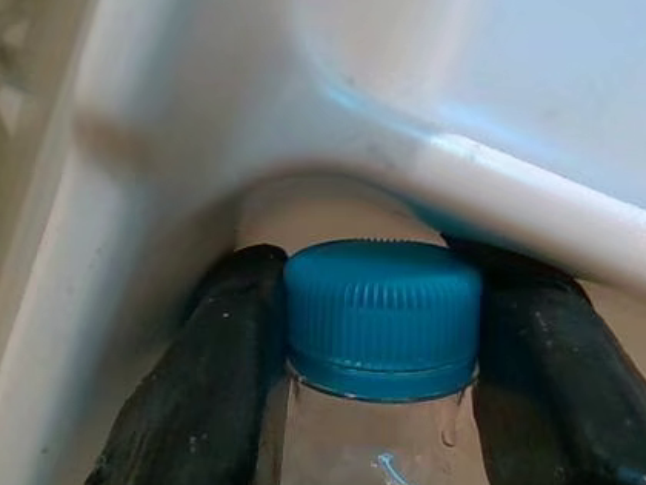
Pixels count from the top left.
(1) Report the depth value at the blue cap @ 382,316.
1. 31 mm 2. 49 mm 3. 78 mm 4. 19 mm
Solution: 3
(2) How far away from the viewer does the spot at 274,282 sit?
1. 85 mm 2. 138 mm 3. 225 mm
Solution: 1
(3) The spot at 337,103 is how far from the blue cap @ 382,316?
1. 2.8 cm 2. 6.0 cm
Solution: 1
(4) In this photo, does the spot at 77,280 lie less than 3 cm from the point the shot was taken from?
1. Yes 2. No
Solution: 2
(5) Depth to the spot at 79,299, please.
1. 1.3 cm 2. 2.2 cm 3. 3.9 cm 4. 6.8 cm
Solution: 4
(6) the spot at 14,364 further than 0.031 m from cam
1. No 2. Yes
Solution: 2
